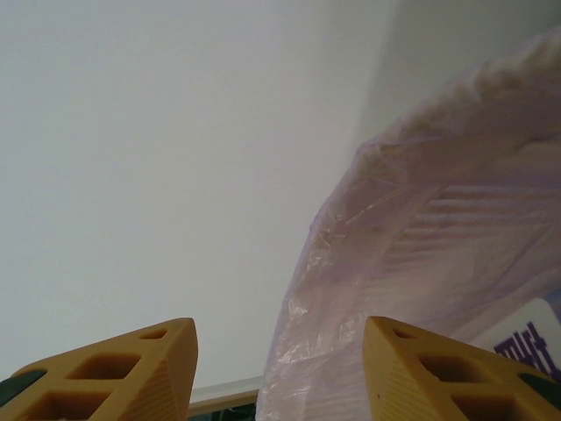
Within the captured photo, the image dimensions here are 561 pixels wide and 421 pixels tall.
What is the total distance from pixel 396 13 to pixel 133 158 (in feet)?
0.813

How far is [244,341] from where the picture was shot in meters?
0.597

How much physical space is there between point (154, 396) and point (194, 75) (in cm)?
24.6

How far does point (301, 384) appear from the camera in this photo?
0.145 meters

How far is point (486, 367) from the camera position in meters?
0.065

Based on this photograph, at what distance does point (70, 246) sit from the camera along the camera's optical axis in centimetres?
35.0

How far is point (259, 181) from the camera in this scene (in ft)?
1.164

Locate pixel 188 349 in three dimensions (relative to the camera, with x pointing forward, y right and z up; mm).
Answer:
(85, -22, -35)

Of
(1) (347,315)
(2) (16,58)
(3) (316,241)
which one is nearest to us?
(3) (316,241)

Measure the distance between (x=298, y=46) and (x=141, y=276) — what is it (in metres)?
0.308

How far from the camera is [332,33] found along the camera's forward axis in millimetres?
270

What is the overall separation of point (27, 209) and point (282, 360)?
29.2cm

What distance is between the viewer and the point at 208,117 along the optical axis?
0.957 ft

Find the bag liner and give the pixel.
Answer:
[421,263]

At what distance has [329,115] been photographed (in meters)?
0.321

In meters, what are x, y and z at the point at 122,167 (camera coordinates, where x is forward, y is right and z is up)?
(0.303, -0.138, 0.036)

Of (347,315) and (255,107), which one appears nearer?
(347,315)

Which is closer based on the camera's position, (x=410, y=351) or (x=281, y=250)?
(x=410, y=351)
